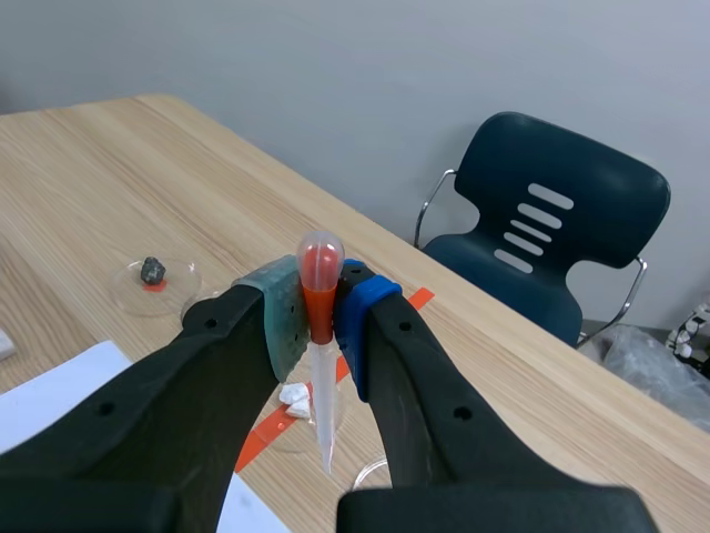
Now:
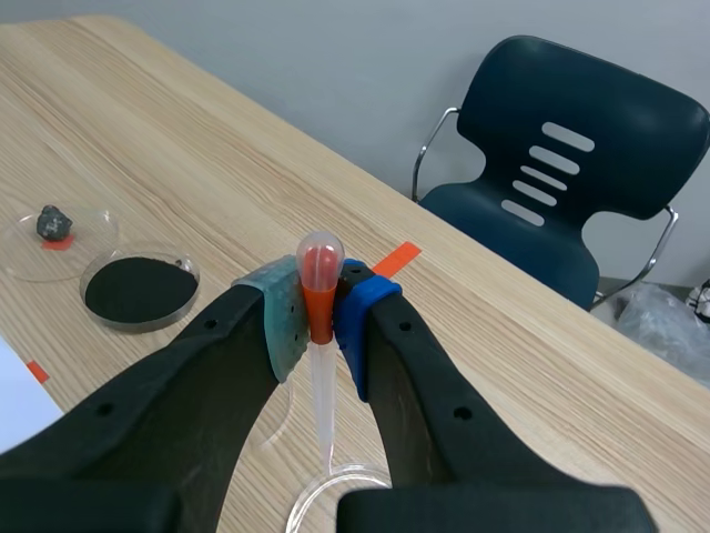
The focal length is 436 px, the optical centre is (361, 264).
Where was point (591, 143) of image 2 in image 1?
[571, 202]
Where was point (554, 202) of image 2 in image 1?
[541, 252]
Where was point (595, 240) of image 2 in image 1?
[578, 286]
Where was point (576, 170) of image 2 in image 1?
[559, 225]
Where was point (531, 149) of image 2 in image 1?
[520, 206]
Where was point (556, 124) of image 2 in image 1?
[540, 186]
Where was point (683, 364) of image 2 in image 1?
[666, 402]
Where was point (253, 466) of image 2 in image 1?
[321, 456]
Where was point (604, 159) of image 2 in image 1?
[582, 216]
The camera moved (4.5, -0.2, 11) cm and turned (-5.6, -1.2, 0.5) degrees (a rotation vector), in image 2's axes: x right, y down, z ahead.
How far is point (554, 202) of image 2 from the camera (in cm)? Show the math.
In image 1: (541, 252)
Lens distortion: small
Corrected for the turn = (541, 252) rotated by (5.6, 1.2, -0.5) degrees = (553, 207)
Shift in y = 207 - 202 = 5 px, too small to triangulate
Depth by eye ~ 97.9 cm
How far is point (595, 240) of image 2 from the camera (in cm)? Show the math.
In image 1: (578, 286)
Lens distortion: small
Corrected for the turn = (578, 286) rotated by (5.6, 1.2, -0.5) degrees = (590, 241)
Shift in x = 590 - 595 = -5 px, too small to triangulate
Depth by eye ~ 127.6 cm
